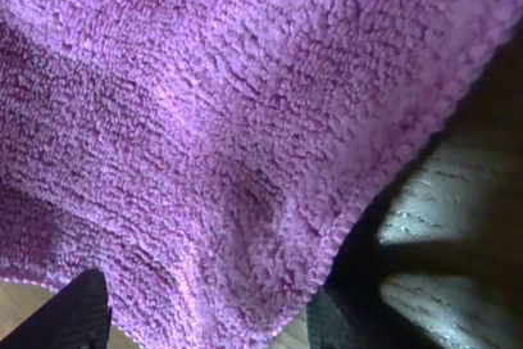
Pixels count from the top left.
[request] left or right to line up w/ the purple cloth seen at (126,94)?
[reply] left
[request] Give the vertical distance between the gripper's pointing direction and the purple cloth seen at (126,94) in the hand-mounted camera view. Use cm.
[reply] 3.5 up
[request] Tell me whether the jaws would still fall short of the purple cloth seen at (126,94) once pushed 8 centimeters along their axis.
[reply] No
